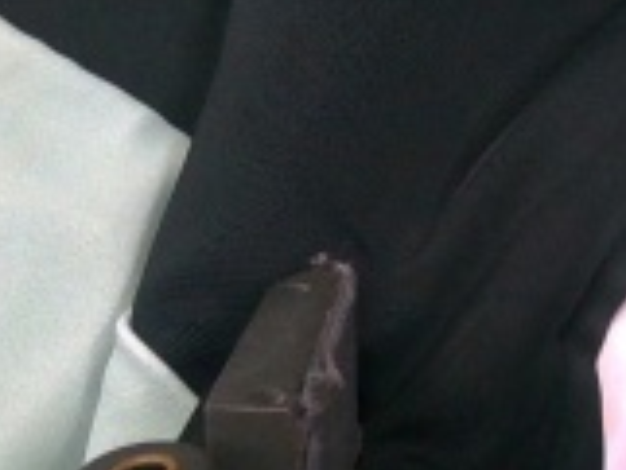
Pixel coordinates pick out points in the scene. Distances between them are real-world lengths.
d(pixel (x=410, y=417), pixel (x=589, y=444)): 0.022 meters
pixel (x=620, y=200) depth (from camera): 0.114 meters
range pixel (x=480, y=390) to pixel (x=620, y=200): 0.036 meters
